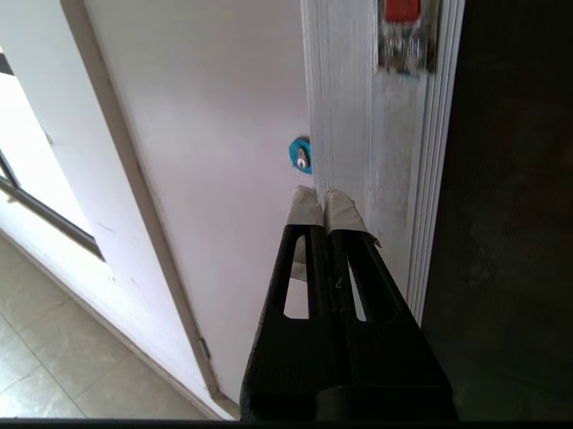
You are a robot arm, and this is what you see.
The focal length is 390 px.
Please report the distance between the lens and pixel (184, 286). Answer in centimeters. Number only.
105.0

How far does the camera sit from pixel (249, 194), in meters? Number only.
0.641

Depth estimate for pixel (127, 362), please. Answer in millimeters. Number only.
1728

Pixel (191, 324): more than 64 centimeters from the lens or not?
Yes

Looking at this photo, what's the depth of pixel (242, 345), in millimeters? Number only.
1010

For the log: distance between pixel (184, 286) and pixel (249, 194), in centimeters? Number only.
51.5

